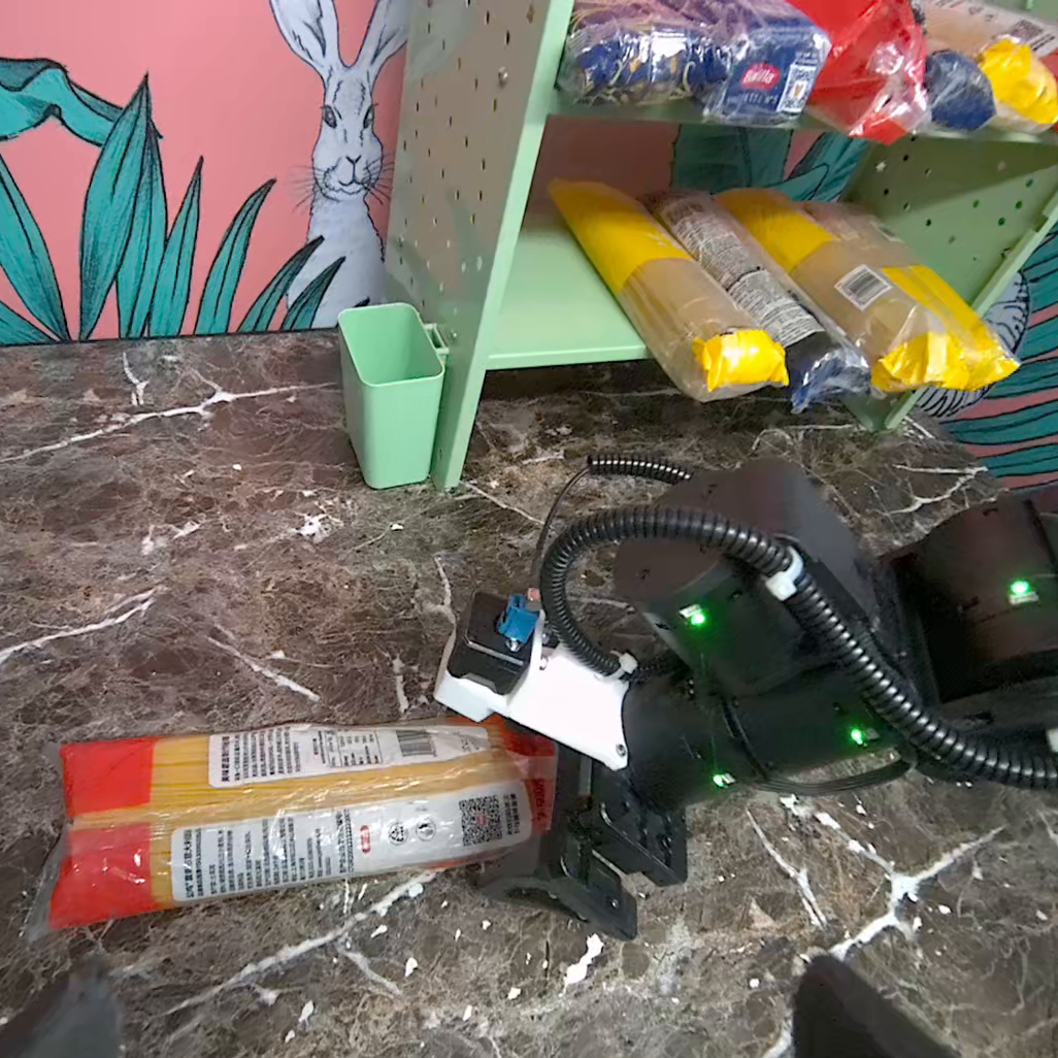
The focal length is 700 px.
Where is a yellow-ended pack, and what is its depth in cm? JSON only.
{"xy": [720, 358], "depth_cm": 47.2}
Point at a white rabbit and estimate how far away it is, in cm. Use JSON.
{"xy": [349, 157], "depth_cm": 62.2}
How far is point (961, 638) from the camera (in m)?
0.23
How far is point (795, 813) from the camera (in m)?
0.45
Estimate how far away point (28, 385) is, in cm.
56.9
